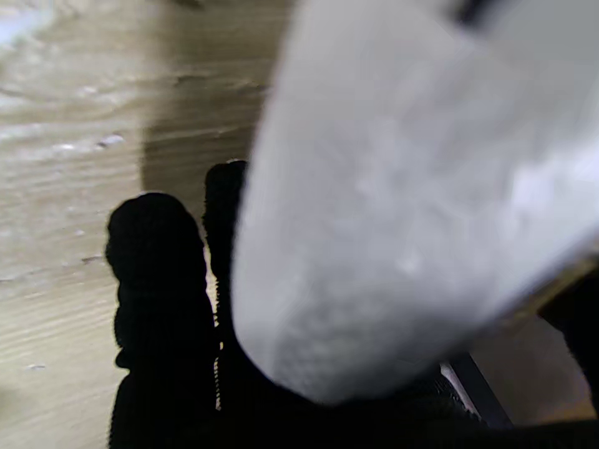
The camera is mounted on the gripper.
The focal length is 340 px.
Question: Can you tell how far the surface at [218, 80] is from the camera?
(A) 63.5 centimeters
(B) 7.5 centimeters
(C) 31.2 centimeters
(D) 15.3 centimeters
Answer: (B) 7.5 centimeters

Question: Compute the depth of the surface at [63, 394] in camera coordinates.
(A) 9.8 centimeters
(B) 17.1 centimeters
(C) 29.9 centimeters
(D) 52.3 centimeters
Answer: (B) 17.1 centimeters

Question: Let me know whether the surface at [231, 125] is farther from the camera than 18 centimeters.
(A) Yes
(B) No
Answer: (B) No

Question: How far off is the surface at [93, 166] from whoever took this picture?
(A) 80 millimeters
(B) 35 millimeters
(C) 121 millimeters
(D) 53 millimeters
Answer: (A) 80 millimeters

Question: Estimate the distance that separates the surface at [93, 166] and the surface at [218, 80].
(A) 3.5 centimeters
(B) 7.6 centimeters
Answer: (A) 3.5 centimeters

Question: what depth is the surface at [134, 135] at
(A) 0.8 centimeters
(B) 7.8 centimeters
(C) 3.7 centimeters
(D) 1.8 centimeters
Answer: (B) 7.8 centimeters

